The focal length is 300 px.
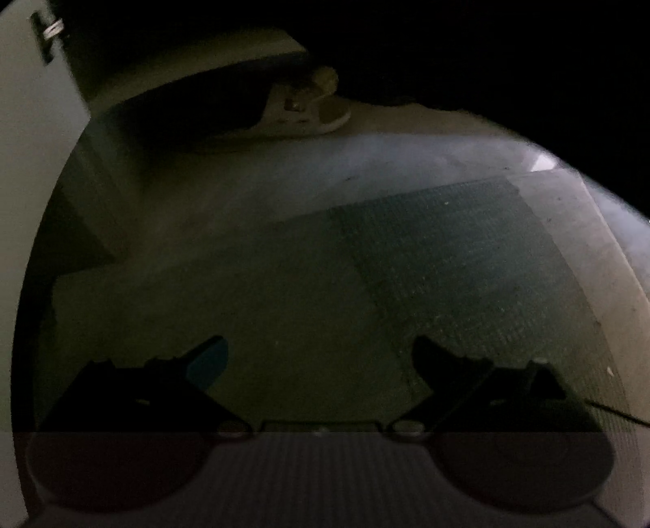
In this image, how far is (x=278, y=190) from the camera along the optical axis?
394 mm

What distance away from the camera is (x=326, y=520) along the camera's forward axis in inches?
1.41

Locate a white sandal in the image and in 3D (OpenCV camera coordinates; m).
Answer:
(301, 110), at (-0.030, -0.256, 0.431)

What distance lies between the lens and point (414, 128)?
48.1cm

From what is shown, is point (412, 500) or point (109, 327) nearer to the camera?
point (412, 500)

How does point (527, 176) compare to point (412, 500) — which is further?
point (527, 176)

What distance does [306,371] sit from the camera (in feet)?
0.900

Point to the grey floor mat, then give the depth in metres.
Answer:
[467,264], 0.332 metres

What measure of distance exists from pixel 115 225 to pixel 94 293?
95mm

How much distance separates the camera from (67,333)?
0.289 meters

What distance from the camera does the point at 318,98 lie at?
460mm

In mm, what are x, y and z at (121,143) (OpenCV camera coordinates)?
(-277, -179, 326)

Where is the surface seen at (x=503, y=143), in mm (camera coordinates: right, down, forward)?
(360, -252, 474)

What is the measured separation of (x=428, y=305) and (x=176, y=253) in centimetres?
30.2

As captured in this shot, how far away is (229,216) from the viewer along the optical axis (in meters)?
0.373

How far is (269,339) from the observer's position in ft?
0.954

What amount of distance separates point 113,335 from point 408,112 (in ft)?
2.001

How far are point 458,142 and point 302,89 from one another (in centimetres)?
28.9
